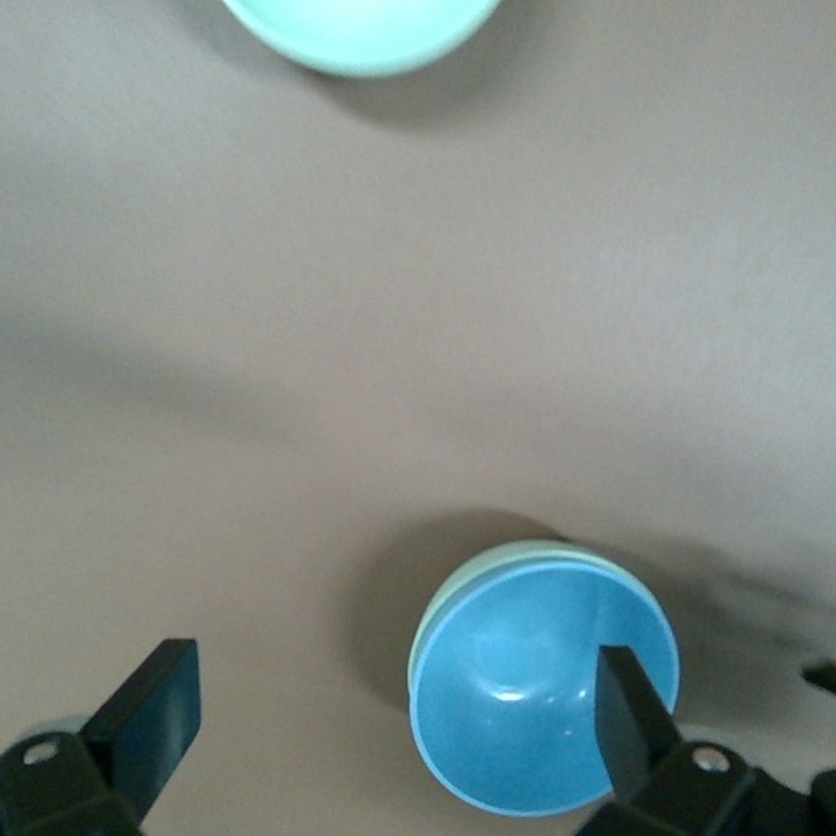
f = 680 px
> fingertips to the blue bowl seen at (514, 627) under 20 inches? Yes or no?
Yes.
